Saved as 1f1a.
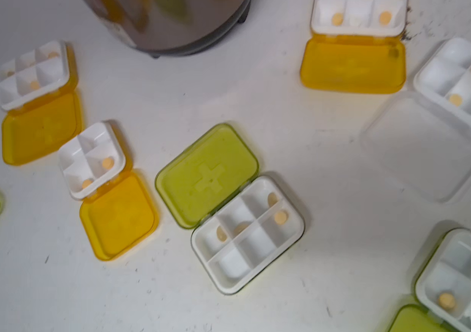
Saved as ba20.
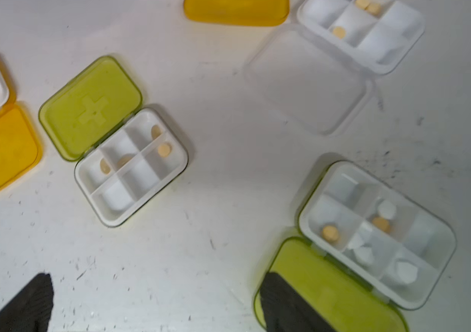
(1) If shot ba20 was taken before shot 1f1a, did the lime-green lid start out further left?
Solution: Yes.
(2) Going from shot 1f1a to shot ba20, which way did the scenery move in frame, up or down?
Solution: Up.
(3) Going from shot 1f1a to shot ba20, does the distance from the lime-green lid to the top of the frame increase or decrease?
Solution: Decrease.
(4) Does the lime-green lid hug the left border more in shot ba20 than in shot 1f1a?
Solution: Yes.
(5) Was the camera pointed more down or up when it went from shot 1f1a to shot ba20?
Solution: Down.
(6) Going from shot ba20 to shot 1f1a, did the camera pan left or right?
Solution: Left.
